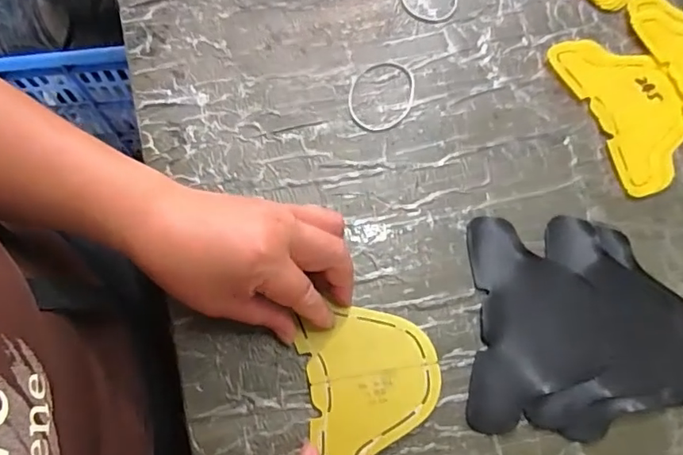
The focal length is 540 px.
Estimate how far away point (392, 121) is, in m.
0.405
